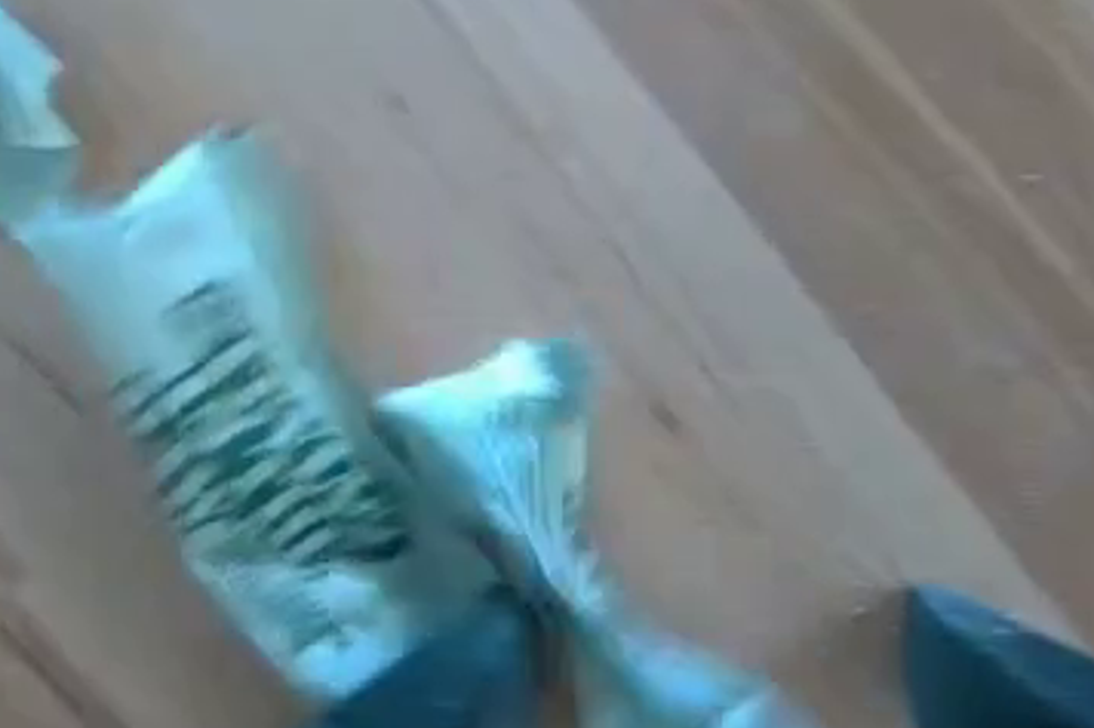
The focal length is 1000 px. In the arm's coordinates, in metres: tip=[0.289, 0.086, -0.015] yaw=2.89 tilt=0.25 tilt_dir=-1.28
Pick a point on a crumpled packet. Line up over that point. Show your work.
Crumpled packet: at (560, 560)
Where the gripper would land: (735, 621)
Offset right in the image: about -0.019 m
Offset up in the image: about 0.009 m
Image right, in the arm's axes = (cos(yaw), sin(yaw)) = (cos(2.89), sin(2.89)) = (-0.969, 0.249)
Image up, in the arm's axes = (-sin(yaw), cos(yaw)) = (-0.249, -0.969)
Move = offset right * image right + offset up * image up = -0.019 * (-0.969, 0.249) + 0.009 * (-0.249, -0.969) = (0.016, -0.013) m
Target = tip + move = (0.289, 0.086) + (0.016, -0.013) = (0.305, 0.073) m
Length of the move = sqrt(0.016^2 + (-0.013)^2) = 0.021 m
Lined up to begin with (within 0.02 m)? 0.021 >= 0.02, so no
